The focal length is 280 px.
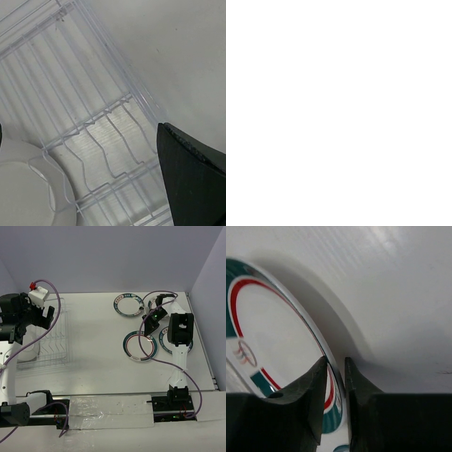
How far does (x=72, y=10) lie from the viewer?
0.487 metres

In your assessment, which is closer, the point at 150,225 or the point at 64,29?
the point at 150,225

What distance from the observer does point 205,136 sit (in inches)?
17.01

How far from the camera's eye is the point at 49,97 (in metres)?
0.476

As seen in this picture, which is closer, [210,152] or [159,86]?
[210,152]

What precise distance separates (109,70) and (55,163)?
174 millimetres

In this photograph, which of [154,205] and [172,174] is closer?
[172,174]

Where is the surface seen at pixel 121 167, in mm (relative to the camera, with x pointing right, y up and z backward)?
(13, -84, -446)

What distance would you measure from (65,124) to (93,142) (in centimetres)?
5.6

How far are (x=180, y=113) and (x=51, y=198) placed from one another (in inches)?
8.96

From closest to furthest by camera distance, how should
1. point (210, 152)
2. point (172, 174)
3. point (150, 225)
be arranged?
point (210, 152) < point (172, 174) < point (150, 225)

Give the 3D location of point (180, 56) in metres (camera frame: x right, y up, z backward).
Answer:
(0.107, 0.091, -0.449)

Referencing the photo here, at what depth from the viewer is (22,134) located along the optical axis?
18.76 inches

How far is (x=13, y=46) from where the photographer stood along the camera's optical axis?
0.497 m

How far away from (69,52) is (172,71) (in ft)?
0.579

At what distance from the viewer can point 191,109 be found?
0.439m

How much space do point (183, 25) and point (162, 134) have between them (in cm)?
35.4

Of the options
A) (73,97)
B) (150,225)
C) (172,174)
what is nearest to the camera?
(172,174)

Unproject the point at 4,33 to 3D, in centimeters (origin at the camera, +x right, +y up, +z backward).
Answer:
(-20.4, 15.0, -50.2)

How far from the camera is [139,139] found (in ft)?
1.463

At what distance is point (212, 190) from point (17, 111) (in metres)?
0.443

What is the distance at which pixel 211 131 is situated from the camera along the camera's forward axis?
43.1 centimetres

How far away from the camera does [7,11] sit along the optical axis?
19.93 inches
